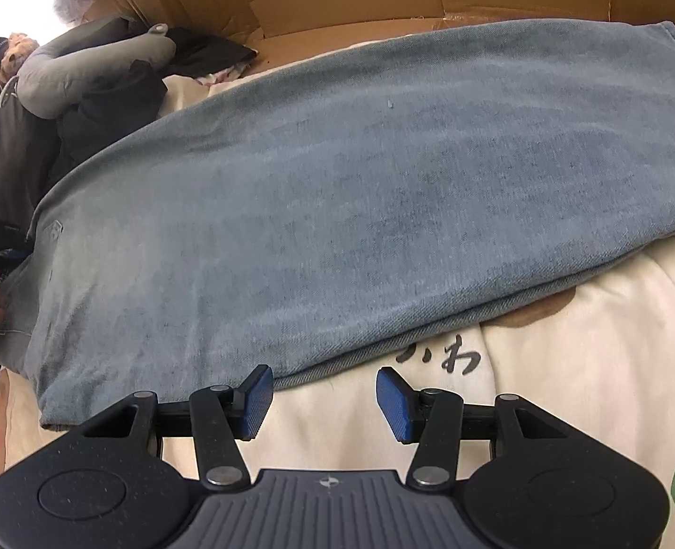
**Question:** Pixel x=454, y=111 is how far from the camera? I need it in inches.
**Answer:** 9.0 in.

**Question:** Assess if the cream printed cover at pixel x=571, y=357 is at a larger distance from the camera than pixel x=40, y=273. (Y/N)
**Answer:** N.

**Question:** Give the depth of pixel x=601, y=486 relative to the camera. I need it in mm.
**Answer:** 44 mm.

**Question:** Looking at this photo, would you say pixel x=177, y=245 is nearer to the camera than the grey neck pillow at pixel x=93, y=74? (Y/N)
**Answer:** Y.

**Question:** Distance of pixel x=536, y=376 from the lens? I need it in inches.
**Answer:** 5.9 in.

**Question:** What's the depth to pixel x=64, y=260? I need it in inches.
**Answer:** 12.6 in.

